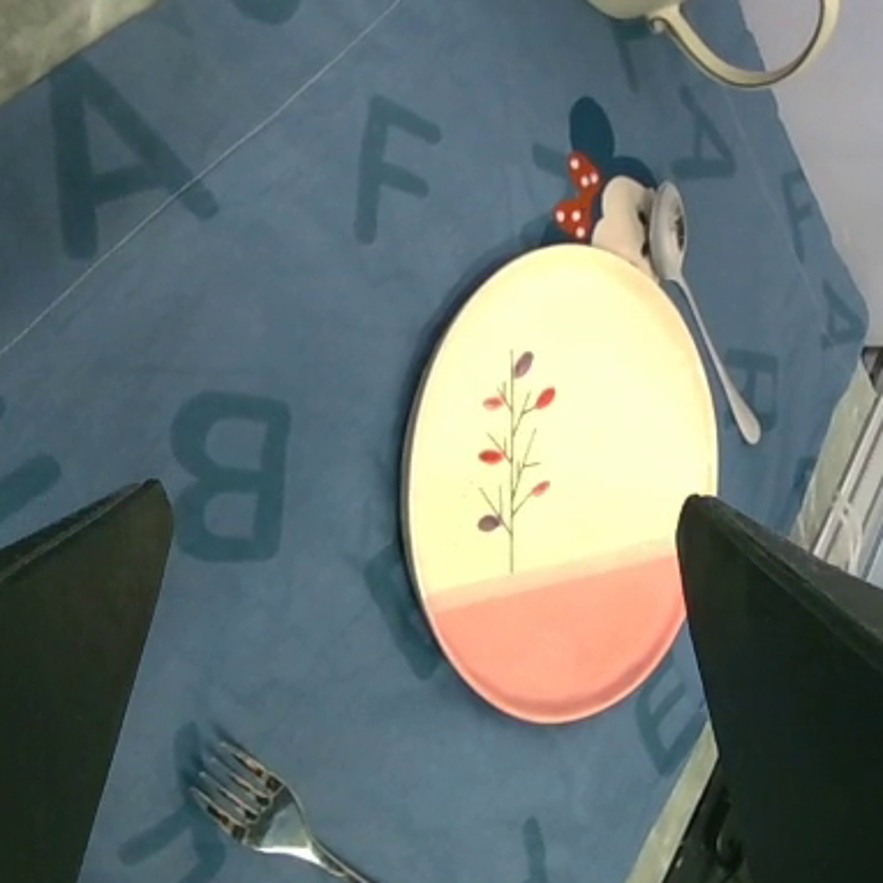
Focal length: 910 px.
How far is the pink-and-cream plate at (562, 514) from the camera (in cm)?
39.8
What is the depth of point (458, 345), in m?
0.359
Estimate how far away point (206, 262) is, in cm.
29.2
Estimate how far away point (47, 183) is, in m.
0.261
